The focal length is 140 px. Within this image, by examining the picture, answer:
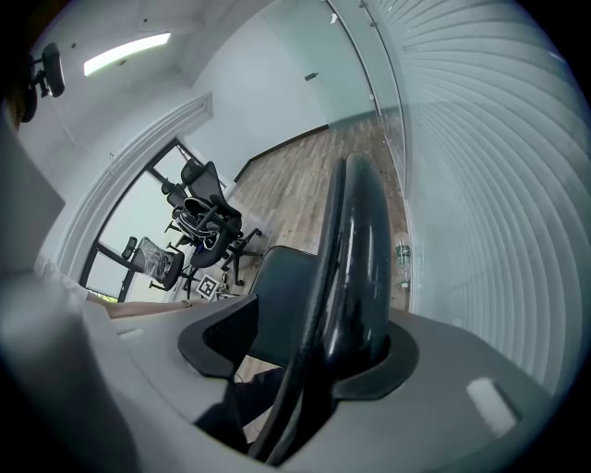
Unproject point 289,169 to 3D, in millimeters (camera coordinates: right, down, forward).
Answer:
(-109, -857, 1942)

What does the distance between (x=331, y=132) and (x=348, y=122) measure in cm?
33.1

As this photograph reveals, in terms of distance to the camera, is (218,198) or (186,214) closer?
(186,214)

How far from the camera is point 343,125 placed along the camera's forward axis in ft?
6.229

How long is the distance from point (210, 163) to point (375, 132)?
191.4 centimetres

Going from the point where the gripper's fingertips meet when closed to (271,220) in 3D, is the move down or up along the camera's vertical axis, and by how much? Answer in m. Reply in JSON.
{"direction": "up", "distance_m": 0.140}

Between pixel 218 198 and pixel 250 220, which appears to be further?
pixel 250 220

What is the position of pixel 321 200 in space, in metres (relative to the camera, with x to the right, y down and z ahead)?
(0.237, -0.270, 1.304)

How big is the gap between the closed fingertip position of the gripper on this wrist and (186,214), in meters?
1.087

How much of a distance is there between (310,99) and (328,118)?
0.414 meters

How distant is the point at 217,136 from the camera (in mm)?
2375

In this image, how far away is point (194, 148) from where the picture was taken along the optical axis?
2.066m

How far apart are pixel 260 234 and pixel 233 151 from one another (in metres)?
2.407

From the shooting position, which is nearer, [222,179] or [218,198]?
[218,198]

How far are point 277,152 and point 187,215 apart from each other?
226.2 centimetres

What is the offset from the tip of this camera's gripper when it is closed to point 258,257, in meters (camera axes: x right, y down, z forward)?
(-0.364, 0.224, 1.181)

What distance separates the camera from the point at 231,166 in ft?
8.965

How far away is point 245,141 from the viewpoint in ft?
8.606

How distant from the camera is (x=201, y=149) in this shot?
218.9 cm

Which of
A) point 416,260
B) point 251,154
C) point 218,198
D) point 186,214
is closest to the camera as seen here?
point 416,260

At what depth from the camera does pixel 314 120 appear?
1997 millimetres

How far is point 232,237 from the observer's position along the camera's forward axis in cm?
102.4

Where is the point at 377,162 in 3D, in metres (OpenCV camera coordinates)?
(0.793, -0.653, 1.193)

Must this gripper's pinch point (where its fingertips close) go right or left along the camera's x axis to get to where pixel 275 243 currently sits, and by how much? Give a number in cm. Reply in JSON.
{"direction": "left", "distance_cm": 19.6}

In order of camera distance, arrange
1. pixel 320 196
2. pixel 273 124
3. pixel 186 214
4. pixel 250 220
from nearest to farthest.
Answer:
pixel 186 214
pixel 320 196
pixel 250 220
pixel 273 124

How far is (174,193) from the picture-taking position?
144.5 centimetres

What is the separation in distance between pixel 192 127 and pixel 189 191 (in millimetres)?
2000
